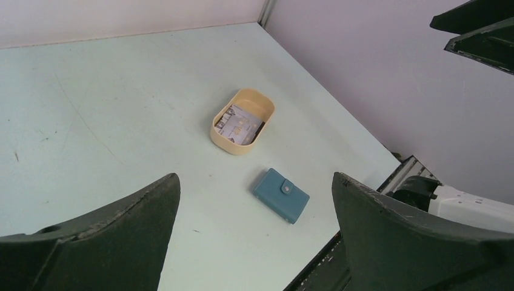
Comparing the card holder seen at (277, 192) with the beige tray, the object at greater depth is the beige tray.
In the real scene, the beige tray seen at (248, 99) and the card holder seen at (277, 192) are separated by 26.4 centimeters, point to point.
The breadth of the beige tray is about 10.8 centimeters.
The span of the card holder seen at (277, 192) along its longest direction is 10.3 centimeters.
